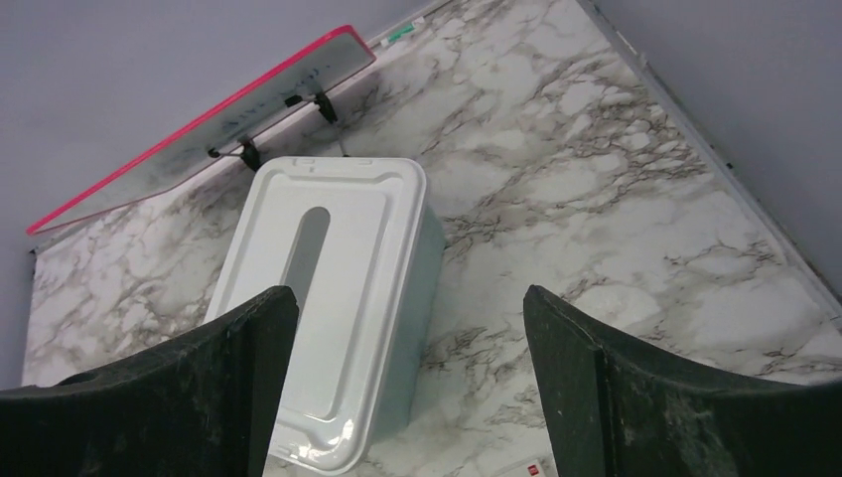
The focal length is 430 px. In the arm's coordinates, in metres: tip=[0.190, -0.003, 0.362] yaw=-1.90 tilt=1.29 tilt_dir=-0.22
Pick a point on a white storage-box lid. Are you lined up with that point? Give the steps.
White storage-box lid: pixel (329, 226)
Going straight down, the gripper lands at: (541, 380)
Gap right in the picture ≈ -0.170 m
Gap up in the picture ≈ 0.139 m
Picture right, in the arm's axes = (cos(yaw), sin(yaw)) = (cos(-1.90), sin(-1.90)) = (-0.323, -0.946)
Picture up, in the arm's axes = (-sin(yaw), cos(yaw)) = (0.946, -0.323)
Move = gap right × picture right + gap up × picture up = -0.170 × (-0.323, -0.946) + 0.139 × (0.946, -0.323) = (0.186, 0.116) m
New position = tip + move = (0.190, -0.003) + (0.186, 0.116) = (0.376, 0.113) m
Length of the move = √(0.186² + 0.116²) = 0.219 m
Lined up (within 0.02 m)? 0.219 ≥ 0.02, so no
